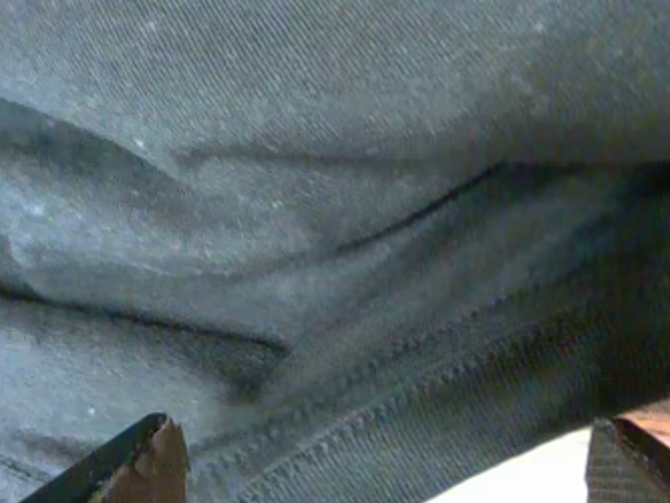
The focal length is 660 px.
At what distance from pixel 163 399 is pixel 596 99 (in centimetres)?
9.3

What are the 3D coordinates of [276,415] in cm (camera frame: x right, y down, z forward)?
(-1.0, 3.0, 12.1)

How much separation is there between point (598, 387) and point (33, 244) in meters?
0.108

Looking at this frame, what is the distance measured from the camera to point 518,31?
7.6 cm

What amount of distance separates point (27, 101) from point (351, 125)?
0.057 m

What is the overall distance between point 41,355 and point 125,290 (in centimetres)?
2.0

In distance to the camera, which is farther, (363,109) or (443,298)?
(443,298)

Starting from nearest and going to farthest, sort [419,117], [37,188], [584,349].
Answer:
[419,117]
[584,349]
[37,188]

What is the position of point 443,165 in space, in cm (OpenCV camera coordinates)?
(1.6, -1.3, 9.4)

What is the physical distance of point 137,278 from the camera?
0.129 meters

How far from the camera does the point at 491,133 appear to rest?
83mm

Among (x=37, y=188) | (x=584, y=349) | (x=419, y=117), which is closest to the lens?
(x=419, y=117)

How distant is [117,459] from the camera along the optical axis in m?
0.080

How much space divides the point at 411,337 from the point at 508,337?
0.65 inches

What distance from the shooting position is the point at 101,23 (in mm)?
96

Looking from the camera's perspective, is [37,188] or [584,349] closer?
[584,349]

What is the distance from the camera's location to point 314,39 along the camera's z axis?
0.085 m

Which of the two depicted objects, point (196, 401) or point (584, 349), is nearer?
point (584, 349)

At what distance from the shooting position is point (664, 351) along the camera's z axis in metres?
0.096

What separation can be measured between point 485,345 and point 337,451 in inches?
1.26

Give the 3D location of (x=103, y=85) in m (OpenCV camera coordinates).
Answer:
(-0.034, -0.024, 0.096)

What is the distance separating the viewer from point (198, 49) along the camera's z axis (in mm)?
90

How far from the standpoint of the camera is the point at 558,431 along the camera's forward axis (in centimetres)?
10.7
